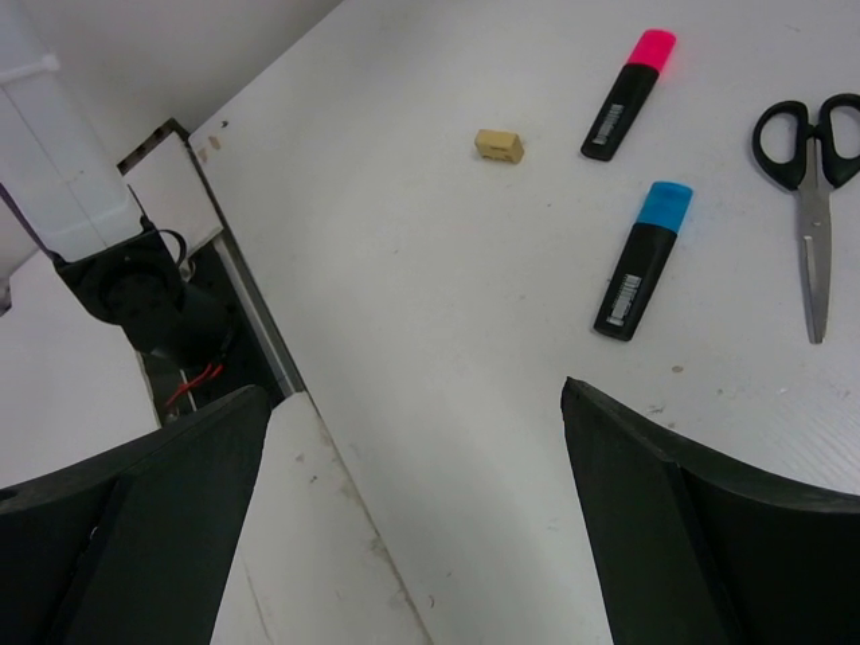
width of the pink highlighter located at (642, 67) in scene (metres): 0.024
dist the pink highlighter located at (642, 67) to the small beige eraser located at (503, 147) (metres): 0.110
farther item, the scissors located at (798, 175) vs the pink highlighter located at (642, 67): pink highlighter
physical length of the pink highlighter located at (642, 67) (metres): 0.108
